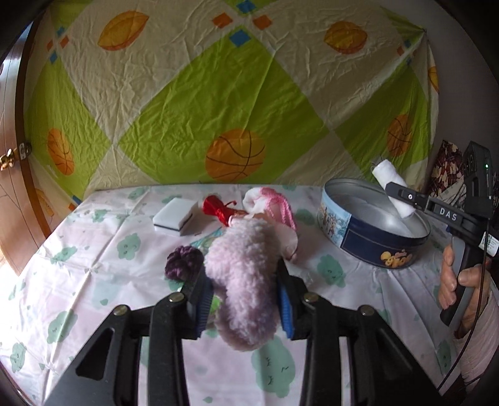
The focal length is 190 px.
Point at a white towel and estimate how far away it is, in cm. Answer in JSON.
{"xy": [385, 174], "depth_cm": 19.6}
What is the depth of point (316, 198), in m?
0.472
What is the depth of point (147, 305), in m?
0.196
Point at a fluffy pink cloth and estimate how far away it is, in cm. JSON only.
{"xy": [241, 258], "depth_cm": 9.9}
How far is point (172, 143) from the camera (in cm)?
41.1
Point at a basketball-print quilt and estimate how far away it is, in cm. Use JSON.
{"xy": [139, 92], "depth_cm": 32.6}
